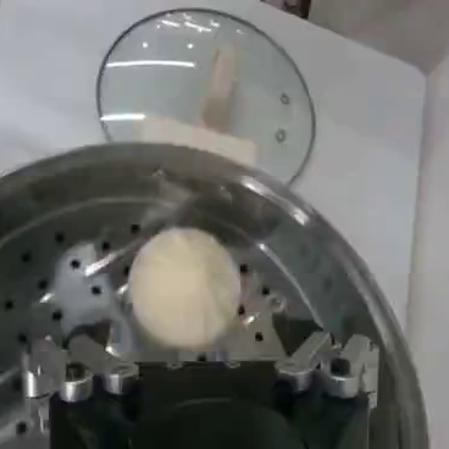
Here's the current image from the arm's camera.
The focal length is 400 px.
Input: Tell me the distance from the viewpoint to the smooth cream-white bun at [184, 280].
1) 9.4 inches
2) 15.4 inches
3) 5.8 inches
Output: 1
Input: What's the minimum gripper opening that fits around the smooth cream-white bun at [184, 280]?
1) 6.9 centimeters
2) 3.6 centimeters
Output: 1
